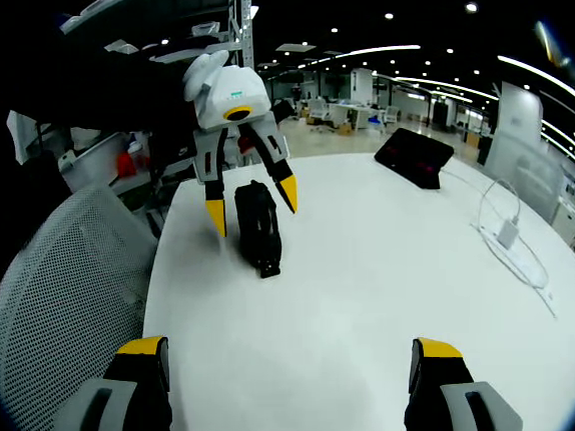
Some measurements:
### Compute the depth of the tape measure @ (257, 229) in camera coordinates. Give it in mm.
240 millimeters

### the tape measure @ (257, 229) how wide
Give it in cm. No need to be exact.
5 centimeters

